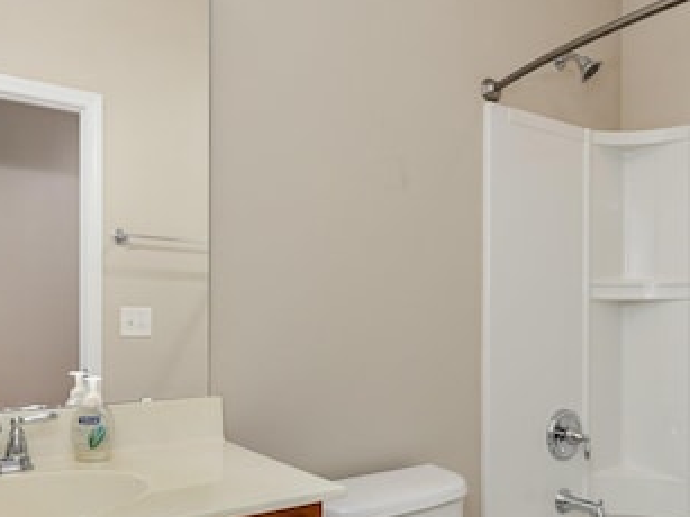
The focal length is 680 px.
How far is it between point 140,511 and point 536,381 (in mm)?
1468

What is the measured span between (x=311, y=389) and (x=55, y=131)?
2.71 ft

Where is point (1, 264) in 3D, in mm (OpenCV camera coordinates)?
(-685, 18, 1432)

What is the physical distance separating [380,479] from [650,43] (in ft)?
6.27

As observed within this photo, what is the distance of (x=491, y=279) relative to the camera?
207 centimetres

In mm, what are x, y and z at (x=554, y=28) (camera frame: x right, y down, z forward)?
(725, -783, 2349)

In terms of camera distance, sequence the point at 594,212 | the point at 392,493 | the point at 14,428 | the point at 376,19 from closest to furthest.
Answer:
1. the point at 14,428
2. the point at 392,493
3. the point at 376,19
4. the point at 594,212

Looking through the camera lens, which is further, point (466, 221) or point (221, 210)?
point (466, 221)

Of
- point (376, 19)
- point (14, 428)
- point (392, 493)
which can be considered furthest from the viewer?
point (376, 19)

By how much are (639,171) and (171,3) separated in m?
1.66

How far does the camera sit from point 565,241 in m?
2.26

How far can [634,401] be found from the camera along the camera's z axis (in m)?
2.32

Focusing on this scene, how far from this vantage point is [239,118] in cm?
168

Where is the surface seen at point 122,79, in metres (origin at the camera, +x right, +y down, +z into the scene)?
(-0.48, -0.38, 1.57)

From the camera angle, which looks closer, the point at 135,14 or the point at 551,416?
the point at 135,14

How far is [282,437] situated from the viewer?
66.2 inches

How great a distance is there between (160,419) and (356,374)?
1.76ft

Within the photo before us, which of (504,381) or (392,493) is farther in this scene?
(504,381)

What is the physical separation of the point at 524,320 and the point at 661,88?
3.47 feet

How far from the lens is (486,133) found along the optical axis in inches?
82.9

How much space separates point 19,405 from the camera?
1.40m

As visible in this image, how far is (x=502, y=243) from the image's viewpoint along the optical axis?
2106 mm

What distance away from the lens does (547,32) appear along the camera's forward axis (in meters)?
2.33
